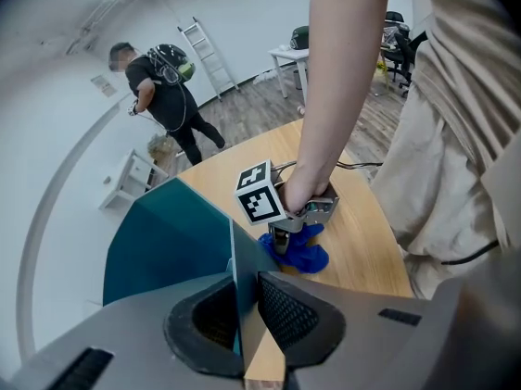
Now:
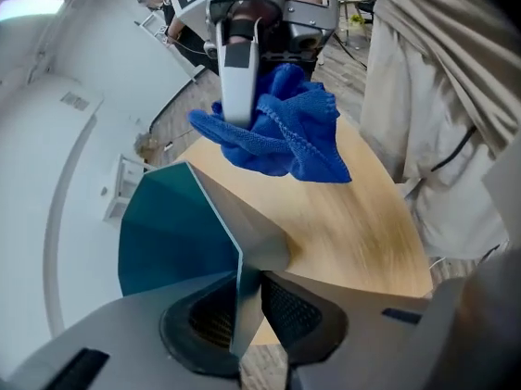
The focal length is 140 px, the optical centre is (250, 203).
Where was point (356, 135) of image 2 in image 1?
[363, 182]
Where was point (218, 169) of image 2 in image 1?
[224, 192]
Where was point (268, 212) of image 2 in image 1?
hidden
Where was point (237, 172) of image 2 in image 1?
hidden
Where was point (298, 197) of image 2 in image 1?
hidden
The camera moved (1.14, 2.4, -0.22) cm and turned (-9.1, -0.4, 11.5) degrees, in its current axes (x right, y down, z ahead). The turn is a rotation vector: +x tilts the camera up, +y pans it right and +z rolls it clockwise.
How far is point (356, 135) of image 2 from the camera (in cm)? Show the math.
Same point in image 1: (363, 182)
Lens distortion: too large to triangulate
Depth by eye ≈ 32.2 cm
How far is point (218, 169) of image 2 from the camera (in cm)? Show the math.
Same point in image 1: (224, 192)
Lens distortion: small
Without the rotation = (224, 192) rotated by (9.1, 0.4, -11.5) degrees = (220, 175)
Shift in y = 175 - 169 = 6 px, too small to triangulate
Depth by eye ≈ 50.6 cm
